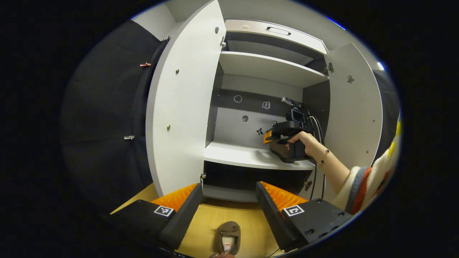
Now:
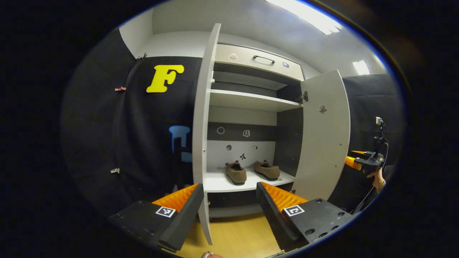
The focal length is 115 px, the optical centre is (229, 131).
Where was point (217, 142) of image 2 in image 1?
[233, 111]
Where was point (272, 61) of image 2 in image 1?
[288, 32]
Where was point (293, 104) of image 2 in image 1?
[317, 73]
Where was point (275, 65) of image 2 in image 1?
[292, 36]
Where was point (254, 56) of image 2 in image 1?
[268, 27]
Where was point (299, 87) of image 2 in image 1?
[323, 59]
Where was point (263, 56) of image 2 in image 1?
[278, 28]
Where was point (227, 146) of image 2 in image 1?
[243, 117]
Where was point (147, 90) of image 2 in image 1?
hidden
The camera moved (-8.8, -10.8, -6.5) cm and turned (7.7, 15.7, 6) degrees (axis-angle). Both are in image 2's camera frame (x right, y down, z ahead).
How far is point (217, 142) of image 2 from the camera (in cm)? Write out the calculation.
In image 1: (233, 111)
Lens distortion: small
Corrected for the turn = (233, 111) rotated by (-7.7, -15.7, -6) degrees = (200, 128)
Parallax in x = 200 − 217 = -17 px
Pixels from centre = 200 − 229 = -29 px
Depth = (focal length × move right − pixels from centre × move ahead) ÷ parallax = (115 × (-8.8) − (-29) × (-6.5)) ÷ (-17) = (-1012 − 188.5) ÷ (-17) = -1200.5 ÷ (-17) = 70.6 cm
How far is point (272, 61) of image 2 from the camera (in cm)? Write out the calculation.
In image 1: (288, 32)
Lens distortion: too large to triangulate
Depth ≈ 47.3 cm
